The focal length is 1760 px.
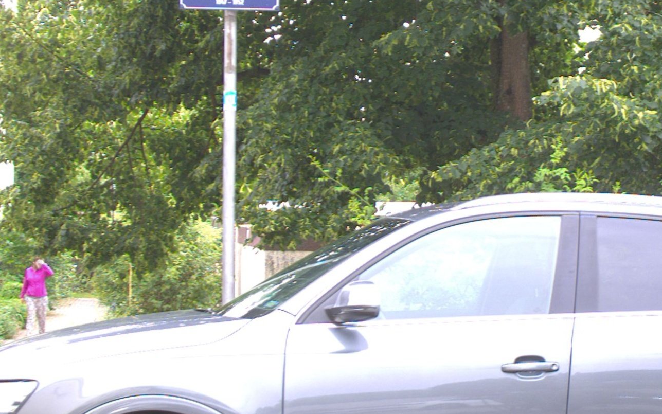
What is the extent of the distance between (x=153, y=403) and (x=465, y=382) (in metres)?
1.12

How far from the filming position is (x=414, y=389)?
6377 mm

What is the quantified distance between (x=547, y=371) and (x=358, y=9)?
6595 millimetres

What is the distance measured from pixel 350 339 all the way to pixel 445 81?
19.7 feet

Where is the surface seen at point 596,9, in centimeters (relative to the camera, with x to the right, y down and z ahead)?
(147, -108, 970)

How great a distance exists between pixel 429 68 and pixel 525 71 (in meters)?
0.87

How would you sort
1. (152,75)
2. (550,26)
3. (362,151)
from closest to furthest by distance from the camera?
(550,26) < (362,151) < (152,75)

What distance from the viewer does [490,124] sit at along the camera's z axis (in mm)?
12747

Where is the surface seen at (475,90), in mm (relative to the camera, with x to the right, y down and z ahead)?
(1105, -884, 13444)

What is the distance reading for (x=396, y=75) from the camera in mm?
12249

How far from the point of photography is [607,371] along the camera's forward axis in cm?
643

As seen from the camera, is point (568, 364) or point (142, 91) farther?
point (142, 91)

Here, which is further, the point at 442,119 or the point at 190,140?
the point at 190,140

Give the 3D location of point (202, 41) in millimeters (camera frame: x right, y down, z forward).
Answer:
(-1031, -1321, 14186)

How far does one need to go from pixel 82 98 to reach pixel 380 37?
317cm

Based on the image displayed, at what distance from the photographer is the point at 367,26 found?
1229 centimetres

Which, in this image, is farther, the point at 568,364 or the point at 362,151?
the point at 362,151

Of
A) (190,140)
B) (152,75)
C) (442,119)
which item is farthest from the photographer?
(190,140)

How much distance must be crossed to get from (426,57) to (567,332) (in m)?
4.15

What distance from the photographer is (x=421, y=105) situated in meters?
12.4

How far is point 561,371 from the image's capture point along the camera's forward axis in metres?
6.45

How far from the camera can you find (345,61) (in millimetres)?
12419

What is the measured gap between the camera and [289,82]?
12530 mm
